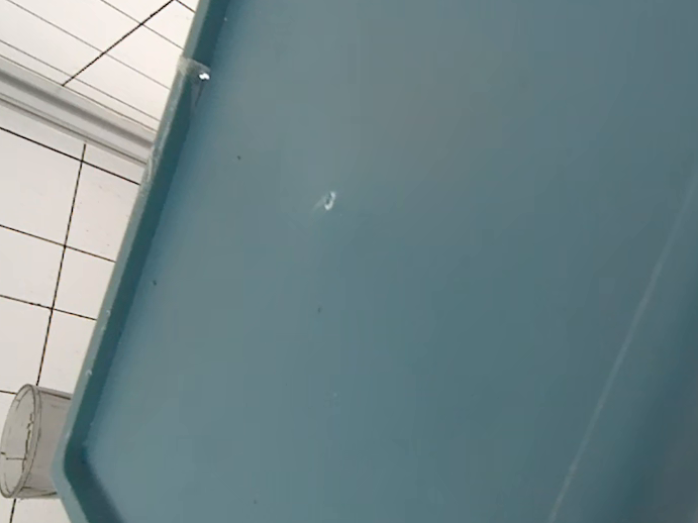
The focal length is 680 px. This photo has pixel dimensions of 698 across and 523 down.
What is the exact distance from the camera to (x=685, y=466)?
70 millimetres

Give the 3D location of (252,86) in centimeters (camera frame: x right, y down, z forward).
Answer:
(-2.2, -3.9, 19.4)

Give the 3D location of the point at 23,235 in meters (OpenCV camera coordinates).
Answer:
(-0.300, -0.012, 0.764)

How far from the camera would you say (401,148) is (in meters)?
0.133

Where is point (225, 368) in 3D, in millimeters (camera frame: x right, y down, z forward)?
(-28, 25, 171)

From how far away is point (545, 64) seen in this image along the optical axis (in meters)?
0.106

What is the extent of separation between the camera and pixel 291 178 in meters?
0.166

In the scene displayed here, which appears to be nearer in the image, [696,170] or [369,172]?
[696,170]

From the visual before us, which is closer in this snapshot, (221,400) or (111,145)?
(221,400)

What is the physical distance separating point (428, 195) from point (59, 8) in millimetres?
593

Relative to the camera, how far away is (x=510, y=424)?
94 millimetres

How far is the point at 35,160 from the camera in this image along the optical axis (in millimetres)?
779

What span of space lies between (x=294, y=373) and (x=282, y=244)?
0.097 ft

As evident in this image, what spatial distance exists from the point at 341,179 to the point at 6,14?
61.2 cm

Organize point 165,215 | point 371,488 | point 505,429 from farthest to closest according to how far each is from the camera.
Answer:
point 165,215 → point 371,488 → point 505,429

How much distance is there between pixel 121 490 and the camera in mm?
200

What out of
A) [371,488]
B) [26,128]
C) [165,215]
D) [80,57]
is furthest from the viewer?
[26,128]

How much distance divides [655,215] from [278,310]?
0.307ft

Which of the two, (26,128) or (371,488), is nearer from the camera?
(371,488)

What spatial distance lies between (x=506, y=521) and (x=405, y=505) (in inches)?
0.87

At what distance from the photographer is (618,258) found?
85 mm

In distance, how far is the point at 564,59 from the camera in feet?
0.336

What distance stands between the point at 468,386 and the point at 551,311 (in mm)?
19
